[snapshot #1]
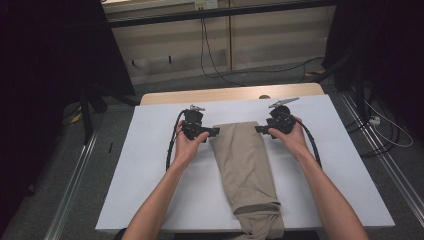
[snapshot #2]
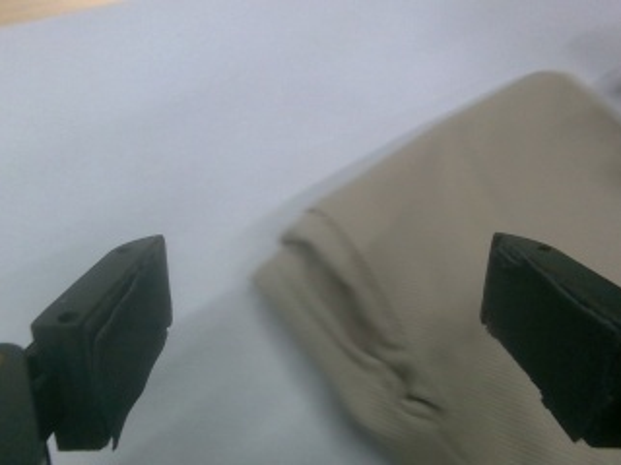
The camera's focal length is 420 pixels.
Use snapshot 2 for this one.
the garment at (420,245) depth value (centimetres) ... 15
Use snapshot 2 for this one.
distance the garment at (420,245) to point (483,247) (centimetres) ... 3
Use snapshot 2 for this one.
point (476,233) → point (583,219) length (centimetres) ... 5
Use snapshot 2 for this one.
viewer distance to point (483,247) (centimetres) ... 16
